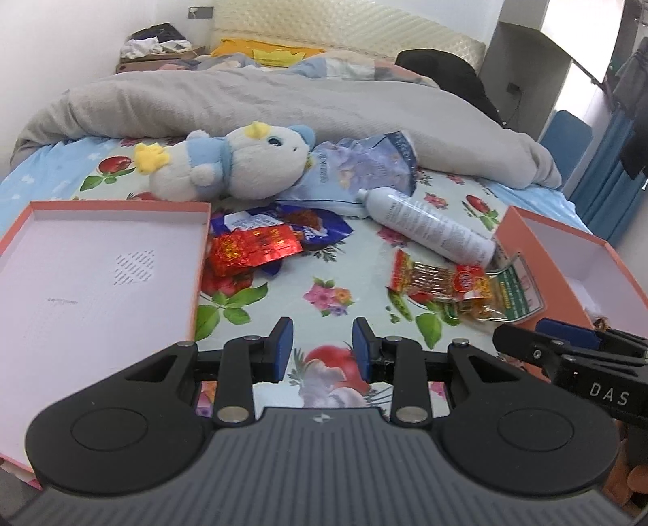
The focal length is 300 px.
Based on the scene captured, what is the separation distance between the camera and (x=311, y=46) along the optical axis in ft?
5.095

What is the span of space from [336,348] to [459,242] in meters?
0.252

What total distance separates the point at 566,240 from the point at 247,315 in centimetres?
56.8

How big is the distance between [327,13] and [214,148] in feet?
5.588

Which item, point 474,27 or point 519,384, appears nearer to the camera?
point 519,384

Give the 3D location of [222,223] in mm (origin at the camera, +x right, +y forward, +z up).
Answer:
(-130, 372, 39)

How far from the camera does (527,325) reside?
1.072 feet

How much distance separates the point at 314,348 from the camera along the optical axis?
0.288 meters

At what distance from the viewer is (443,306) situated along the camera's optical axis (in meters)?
0.371

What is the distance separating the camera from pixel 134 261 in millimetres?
309

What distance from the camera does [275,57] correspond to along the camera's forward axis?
1.316 meters

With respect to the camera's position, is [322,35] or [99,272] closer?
[99,272]

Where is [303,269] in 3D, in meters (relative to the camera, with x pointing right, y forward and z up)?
(-0.025, 0.371, -0.019)

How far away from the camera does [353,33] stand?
4.984 feet

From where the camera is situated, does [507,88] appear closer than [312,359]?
No

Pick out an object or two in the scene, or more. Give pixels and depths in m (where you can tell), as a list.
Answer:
- pale blue bag (364,161): 0.471 m
- white spray bottle (425,230): 0.431 m
- plush toy (227,166): 0.370 m
- red foil packet (253,249): 0.339 m
- blue wrapper (319,230): 0.432 m
- orange box lid (194,259)

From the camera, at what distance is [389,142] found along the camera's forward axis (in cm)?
49.9

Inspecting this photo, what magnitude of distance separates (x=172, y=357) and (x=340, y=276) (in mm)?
301
